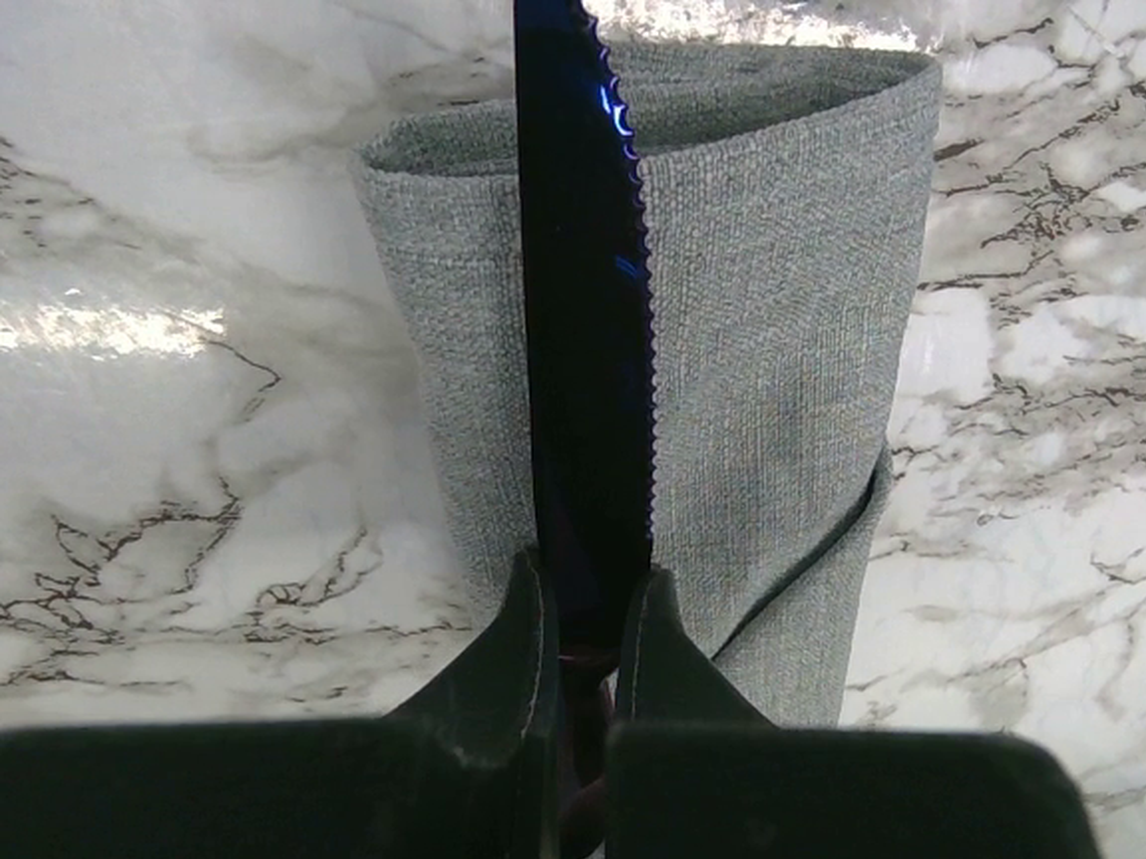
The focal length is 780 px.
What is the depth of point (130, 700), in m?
0.160
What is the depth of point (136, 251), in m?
0.121
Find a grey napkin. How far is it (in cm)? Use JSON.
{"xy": [784, 154], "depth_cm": 12.1}
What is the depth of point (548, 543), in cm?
12.3
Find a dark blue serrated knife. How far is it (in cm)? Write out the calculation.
Location: (589, 333)
Edges: (533, 431), (652, 425)
Apparent size = sqrt((652 - 533)^2 + (431 - 425)^2) = 119 px
Real size ≈ 1.8 cm
Depth = focal length * real size / apparent size = 780 * 1.8 / 119 = 11.8 cm
